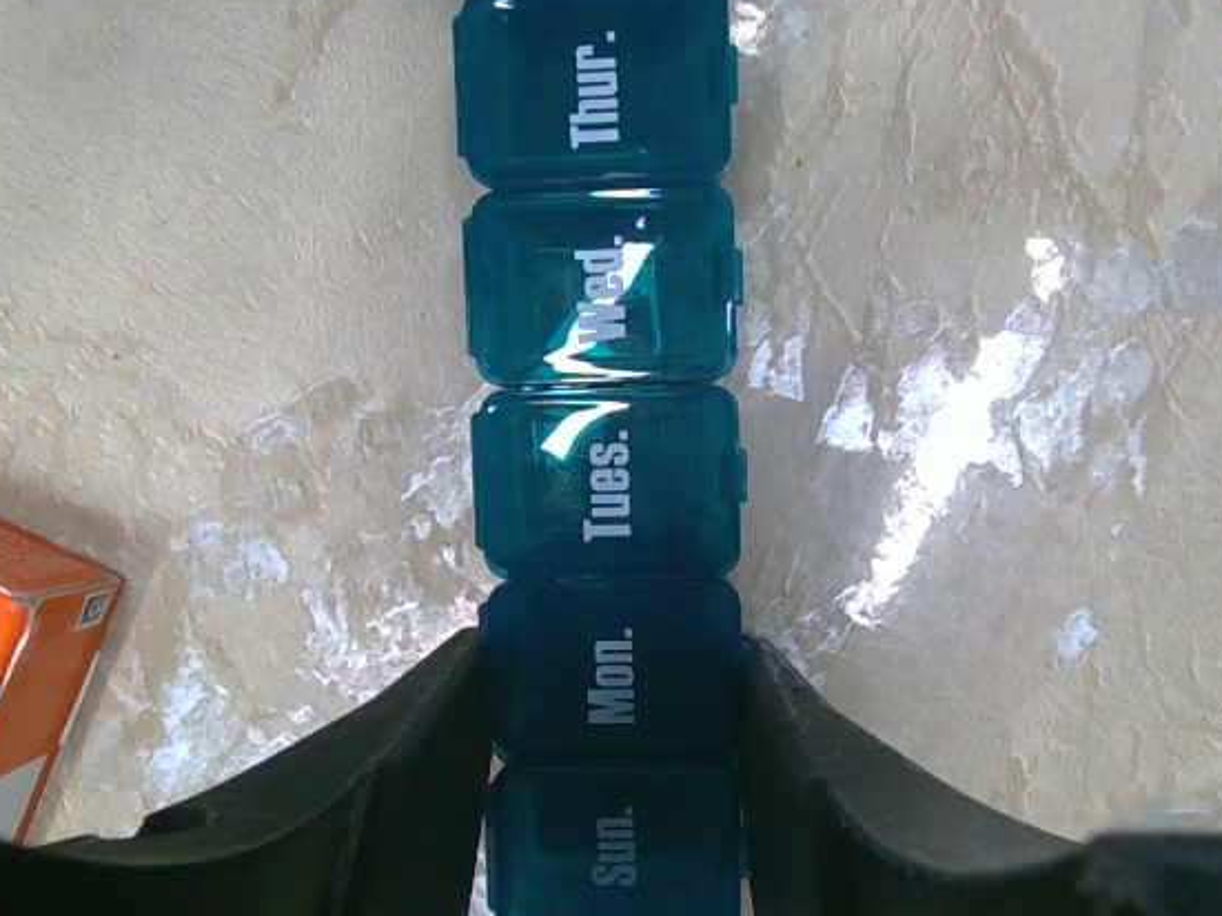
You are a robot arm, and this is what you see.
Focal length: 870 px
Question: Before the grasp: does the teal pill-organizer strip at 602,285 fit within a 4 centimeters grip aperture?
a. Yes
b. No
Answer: a

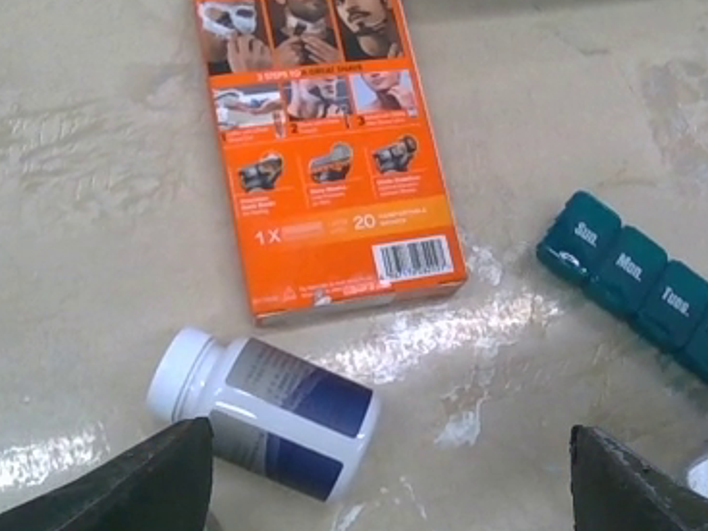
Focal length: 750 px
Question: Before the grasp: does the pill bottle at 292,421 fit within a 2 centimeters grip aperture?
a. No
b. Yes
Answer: a

